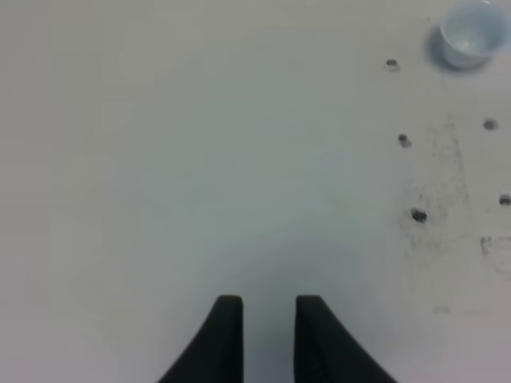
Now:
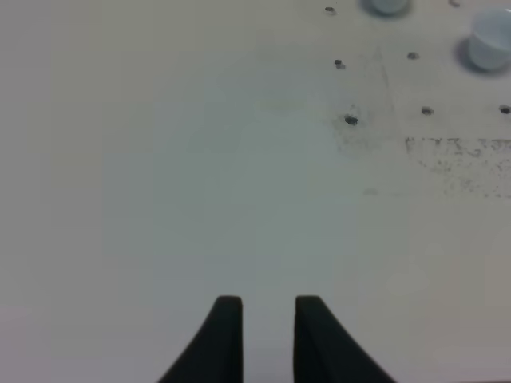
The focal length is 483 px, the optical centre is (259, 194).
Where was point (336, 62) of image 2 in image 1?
[400, 138]
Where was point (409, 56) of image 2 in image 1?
[487, 125]
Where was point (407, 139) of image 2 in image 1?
[483, 239]
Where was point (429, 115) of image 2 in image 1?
[507, 206]
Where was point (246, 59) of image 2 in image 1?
[300, 138]
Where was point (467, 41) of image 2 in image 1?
out of view
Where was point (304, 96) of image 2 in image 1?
[366, 186]
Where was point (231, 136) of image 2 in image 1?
[288, 242]
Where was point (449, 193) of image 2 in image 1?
out of view
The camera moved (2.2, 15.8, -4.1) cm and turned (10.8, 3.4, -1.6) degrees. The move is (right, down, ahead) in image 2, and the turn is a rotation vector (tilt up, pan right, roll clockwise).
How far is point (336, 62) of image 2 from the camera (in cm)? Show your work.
In image 1: (400, 138)
Lens distortion: small
Without the rotation = (400, 138) rotated by (-10.8, -3.4, 1.6) degrees = (369, 233)
Disparity in y = 233 - 62 = 171 px
Pixels from centre = 233 - 194 = 39 px
Depth = (focal length * move down - pixels from centre * move ahead) / disparity = (483 * 15.8 - 39 * (-4.1)) / 171 = (7631.4 - (-159.9)) / 171 = 7791.3 / 171 = 45.6 cm
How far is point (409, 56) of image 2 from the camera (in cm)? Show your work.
In image 1: (487, 125)
Lens distortion: small
Without the rotation = (487, 125) rotated by (-10.8, -3.4, 1.6) degrees = (452, 223)
Disparity in y = 223 - 56 = 167 px
Pixels from centre = 223 - 194 = 29 px
Depth = (focal length * move down - pixels from centre * move ahead) / disparity = (483 * 15.8 - 29 * (-4.1)) / 167 = (7631.4 - (-118.9)) / 167 = 7750.3 / 167 = 46.4 cm
